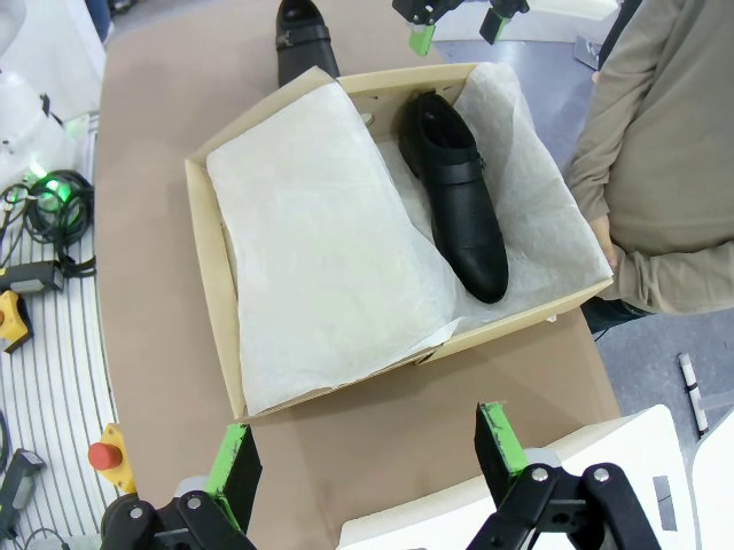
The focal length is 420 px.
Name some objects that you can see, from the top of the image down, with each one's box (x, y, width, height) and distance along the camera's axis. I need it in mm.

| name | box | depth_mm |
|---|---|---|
| black leather shoe | [276, 0, 63, 86] | 532 |
| white tissue paper | [208, 63, 403, 352] | 398 |
| cardboard shoe box | [186, 64, 425, 354] | 496 |
| black leather shoe | [399, 92, 109, 212] | 494 |
| yellow device | [0, 290, 32, 63] | 513 |
| white marker | [678, 353, 31, 84] | 1339 |
| yellow device | [88, 424, 48, 70] | 432 |
| red emergency stop button | [88, 442, 35, 29] | 423 |

